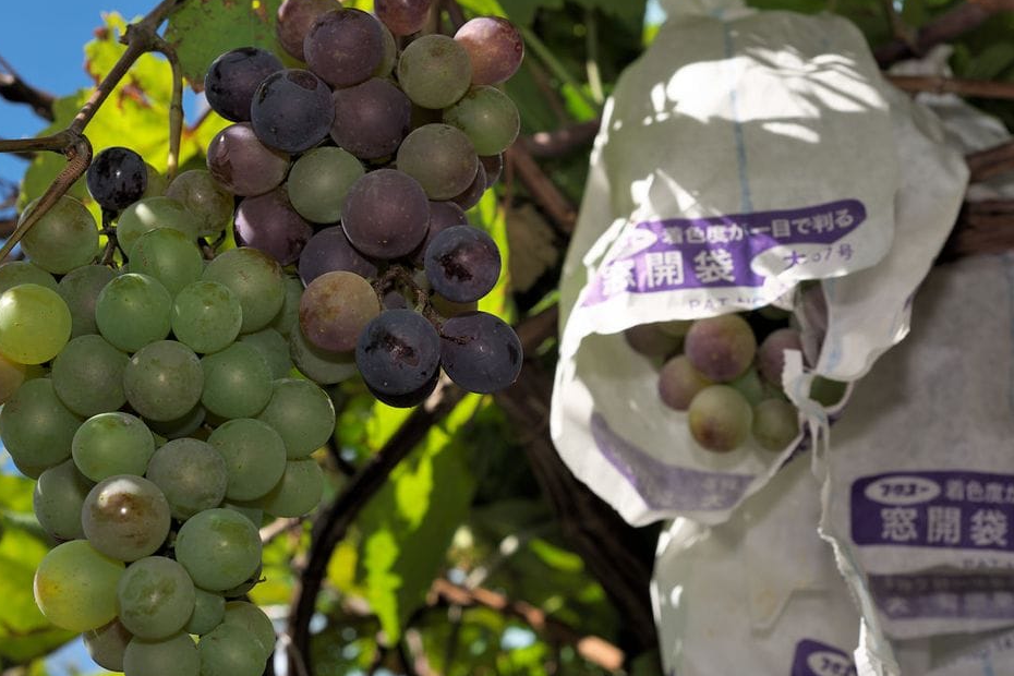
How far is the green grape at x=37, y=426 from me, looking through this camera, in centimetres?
49.2 cm
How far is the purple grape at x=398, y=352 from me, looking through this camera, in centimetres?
48.2 cm
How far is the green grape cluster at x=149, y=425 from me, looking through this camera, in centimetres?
49.2 cm
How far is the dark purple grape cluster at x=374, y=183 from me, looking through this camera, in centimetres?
50.3 cm
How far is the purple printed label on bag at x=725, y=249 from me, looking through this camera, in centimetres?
64.8 cm
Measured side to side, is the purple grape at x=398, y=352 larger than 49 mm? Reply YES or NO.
NO
